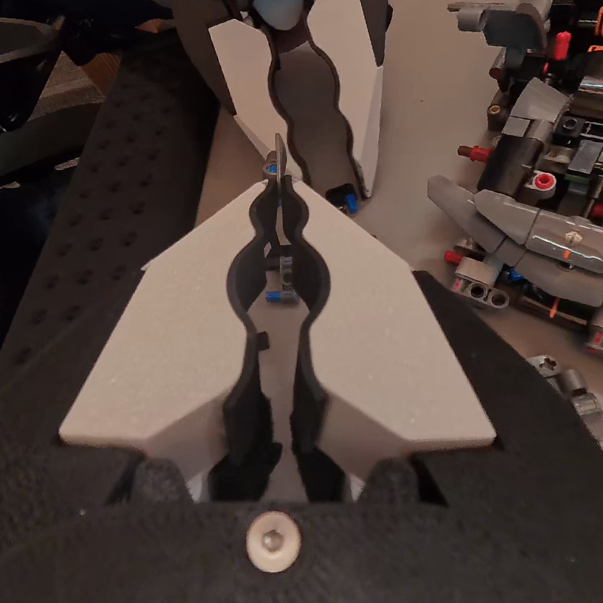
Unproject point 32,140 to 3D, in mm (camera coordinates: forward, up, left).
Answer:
(530, 206, 339)

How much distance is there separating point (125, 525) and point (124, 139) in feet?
0.962

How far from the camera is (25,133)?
541 mm

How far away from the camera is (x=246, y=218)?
0.358 ft

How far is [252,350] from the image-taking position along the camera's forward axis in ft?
0.260

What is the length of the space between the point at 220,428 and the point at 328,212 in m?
0.060

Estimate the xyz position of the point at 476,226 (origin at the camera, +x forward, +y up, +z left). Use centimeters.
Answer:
(17.5, 3.1, -6.7)

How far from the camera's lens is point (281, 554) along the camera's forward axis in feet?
0.193

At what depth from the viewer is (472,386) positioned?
2.98 inches

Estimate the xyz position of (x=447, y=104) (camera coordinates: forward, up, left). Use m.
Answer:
(0.246, 0.113, -0.083)

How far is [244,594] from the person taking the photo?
0.051 m

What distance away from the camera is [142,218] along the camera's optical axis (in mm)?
254

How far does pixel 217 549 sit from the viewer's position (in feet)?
0.176

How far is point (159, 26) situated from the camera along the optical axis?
1.143ft

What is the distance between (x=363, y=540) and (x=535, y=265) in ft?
0.454
